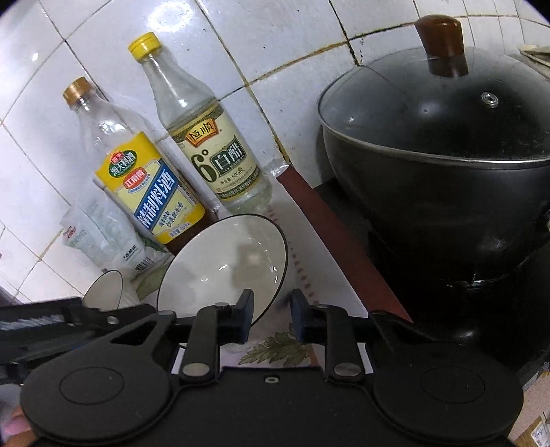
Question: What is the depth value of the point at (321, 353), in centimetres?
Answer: 17.1

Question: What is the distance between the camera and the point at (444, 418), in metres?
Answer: 0.034

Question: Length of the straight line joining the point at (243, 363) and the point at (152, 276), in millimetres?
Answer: 204

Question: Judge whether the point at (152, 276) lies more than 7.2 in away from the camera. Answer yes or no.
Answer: yes

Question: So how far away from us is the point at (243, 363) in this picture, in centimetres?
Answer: 19.4

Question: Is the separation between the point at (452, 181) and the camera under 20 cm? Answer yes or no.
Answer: yes

